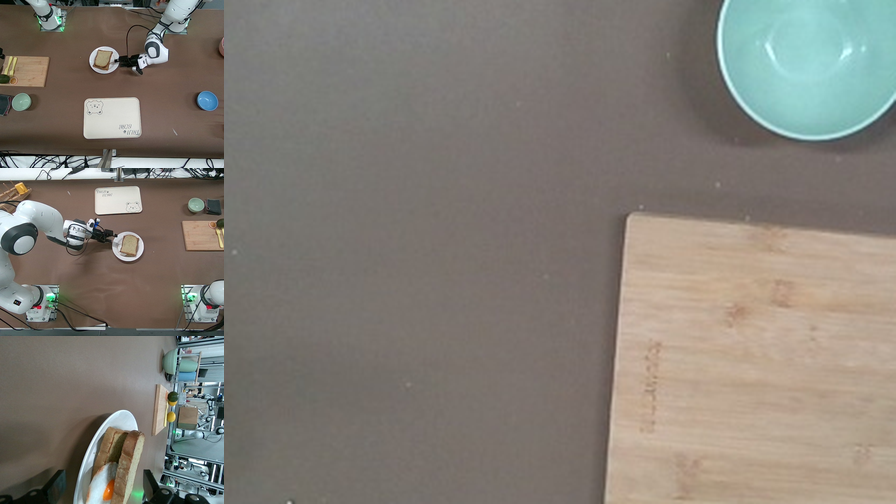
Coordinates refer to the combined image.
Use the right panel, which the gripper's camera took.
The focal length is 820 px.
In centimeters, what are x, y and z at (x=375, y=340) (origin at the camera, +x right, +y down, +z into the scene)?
(-13.0, 6.3, 61.3)

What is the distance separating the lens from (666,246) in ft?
1.803

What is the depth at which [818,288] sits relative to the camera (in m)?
0.537

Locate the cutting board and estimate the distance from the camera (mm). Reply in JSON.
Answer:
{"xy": [840, 382], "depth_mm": 545}

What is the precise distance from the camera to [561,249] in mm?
577

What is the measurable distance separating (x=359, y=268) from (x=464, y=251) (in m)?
0.078

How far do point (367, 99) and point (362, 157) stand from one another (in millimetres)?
41

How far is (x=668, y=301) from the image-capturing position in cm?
55.6

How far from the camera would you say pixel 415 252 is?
595mm

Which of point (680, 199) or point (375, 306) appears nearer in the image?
point (680, 199)

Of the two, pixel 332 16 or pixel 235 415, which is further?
pixel 235 415

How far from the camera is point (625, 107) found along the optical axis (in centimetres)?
55.2

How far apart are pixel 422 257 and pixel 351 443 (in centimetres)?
15.4

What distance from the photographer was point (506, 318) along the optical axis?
59.3 centimetres

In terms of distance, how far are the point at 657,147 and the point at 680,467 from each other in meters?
0.226

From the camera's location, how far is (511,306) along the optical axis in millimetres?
591

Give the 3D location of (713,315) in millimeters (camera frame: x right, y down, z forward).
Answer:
(105, 43, 552)

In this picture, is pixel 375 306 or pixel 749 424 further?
pixel 375 306
